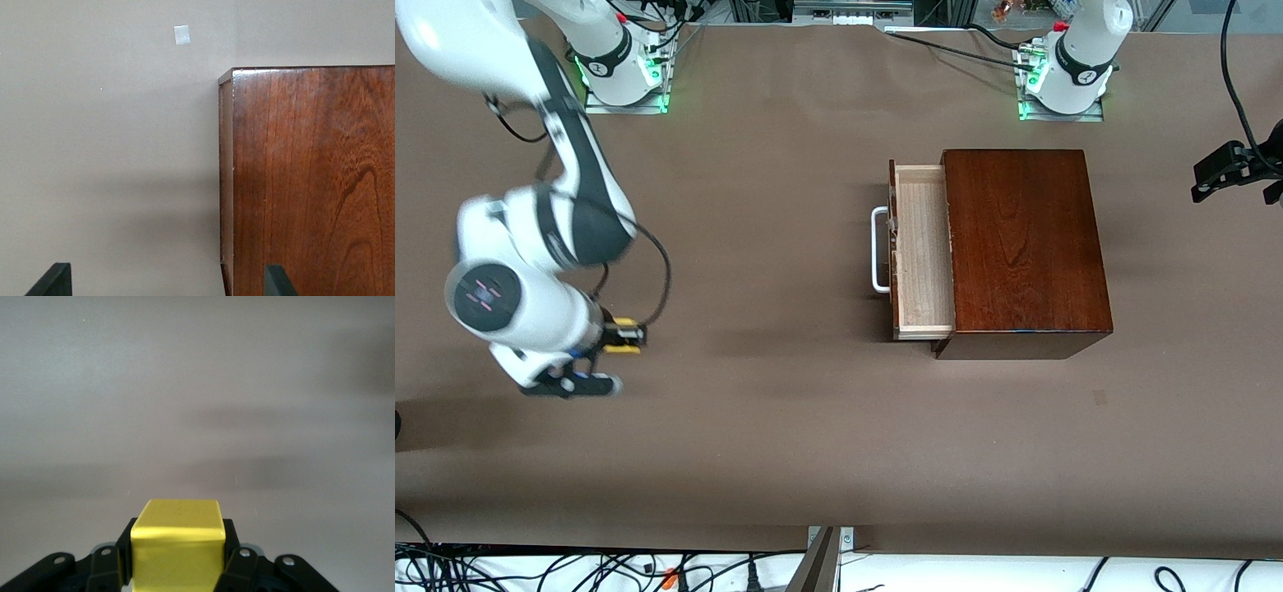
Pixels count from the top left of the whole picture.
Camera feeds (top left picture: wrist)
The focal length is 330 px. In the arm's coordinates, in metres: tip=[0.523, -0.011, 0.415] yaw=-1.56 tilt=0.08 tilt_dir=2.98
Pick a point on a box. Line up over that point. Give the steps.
Box: at (339, 196)
Going straight down, the gripper lands at: (186, 143)
Gap right in the picture ≈ 0.180 m
Gap up in the picture ≈ -0.033 m
Picture right, in the arm's axes = (cos(yaw), sin(yaw)) = (cos(-1.56), sin(-1.56)) = (0.011, -1.000)
Picture up, in the arm's axes = (-sin(yaw), cos(yaw)) = (1.000, 0.011)
Move = gap right · picture right + gap up · picture up = 0.180 · (0.011, -1.000) + (-0.033) · (1.000, 0.011) = (-0.031, -0.180) m
Goal = tip + move = (0.523, -0.011) + (-0.031, -0.180) = (0.492, -0.191) m
Length of the move = √((-0.031)² + (-0.180)²) = 0.183 m
Lined up before the move (within 0.02 m)? 0.183 ≥ 0.02, so no
